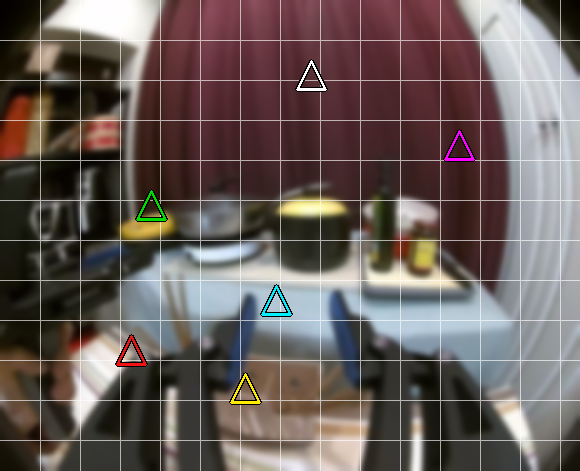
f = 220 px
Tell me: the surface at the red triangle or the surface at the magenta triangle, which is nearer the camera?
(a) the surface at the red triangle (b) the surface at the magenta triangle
(a)

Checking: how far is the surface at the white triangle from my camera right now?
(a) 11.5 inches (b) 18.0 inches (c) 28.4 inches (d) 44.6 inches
(c)

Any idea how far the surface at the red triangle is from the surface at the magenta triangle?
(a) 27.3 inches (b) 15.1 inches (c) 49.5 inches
(c)

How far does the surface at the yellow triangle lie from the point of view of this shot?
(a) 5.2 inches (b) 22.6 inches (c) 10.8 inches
(c)

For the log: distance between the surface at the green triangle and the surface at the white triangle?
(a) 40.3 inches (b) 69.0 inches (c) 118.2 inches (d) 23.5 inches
(a)

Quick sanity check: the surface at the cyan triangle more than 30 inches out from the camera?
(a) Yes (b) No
(b)

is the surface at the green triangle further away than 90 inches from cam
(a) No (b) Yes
(a)

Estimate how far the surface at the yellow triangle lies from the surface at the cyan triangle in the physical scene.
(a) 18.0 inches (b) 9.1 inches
(b)

